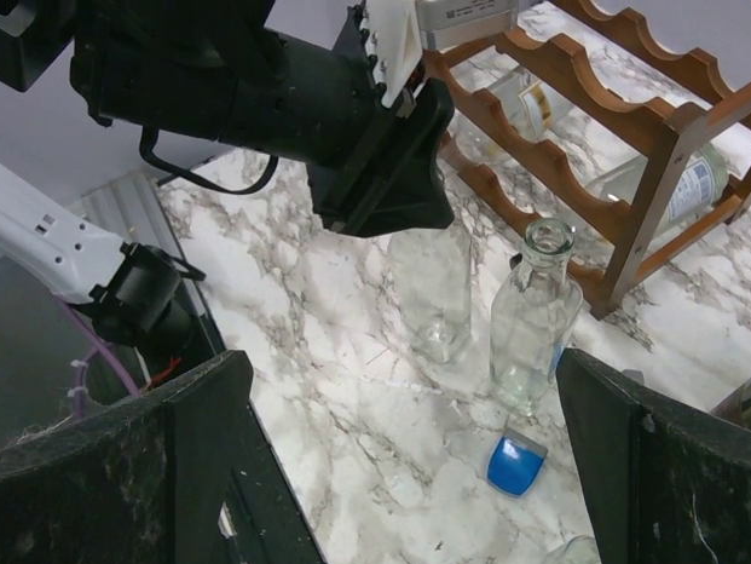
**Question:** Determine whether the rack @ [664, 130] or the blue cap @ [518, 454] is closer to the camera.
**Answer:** The rack, it seems.

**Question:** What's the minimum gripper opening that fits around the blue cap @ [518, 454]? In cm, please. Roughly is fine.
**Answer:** Just about 4 cm.

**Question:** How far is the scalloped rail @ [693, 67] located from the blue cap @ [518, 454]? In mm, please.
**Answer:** The distance is about 431 mm.

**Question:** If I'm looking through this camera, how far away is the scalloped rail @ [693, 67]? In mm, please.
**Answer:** 538 mm, roughly.

